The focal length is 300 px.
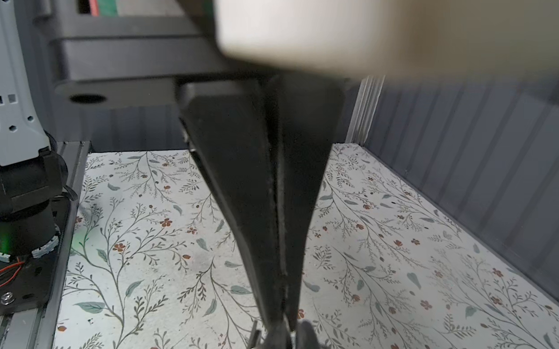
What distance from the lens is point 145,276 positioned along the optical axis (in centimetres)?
42.3

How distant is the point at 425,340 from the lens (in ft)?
1.326

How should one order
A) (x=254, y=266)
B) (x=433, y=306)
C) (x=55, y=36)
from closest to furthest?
1. (x=55, y=36)
2. (x=254, y=266)
3. (x=433, y=306)

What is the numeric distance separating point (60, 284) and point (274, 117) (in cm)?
43.6

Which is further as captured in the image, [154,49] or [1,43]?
[1,43]

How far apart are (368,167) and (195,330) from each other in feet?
1.922

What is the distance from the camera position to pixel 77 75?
6.8 centimetres

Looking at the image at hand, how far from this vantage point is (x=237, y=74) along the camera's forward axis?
3.11 inches

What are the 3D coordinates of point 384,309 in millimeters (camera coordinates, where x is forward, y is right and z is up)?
(435, 152, -182)

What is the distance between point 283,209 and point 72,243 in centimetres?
47.1

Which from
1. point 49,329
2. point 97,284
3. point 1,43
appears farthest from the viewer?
point 97,284

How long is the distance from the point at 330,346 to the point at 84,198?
1.492ft

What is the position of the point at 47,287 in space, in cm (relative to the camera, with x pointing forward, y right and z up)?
(38.2, -27.9, -12.8)

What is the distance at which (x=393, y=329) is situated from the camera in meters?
0.411

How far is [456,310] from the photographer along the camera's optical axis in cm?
45.4

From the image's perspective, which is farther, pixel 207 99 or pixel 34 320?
pixel 34 320

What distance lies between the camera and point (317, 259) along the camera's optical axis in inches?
19.57

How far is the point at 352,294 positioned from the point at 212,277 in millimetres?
206

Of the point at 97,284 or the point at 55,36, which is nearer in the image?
the point at 55,36

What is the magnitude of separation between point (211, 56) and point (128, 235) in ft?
1.537

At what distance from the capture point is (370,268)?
1.633 feet

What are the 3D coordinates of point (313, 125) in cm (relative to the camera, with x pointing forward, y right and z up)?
(8.8, 1.0, 1.3)

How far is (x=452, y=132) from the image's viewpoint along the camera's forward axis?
0.689 m
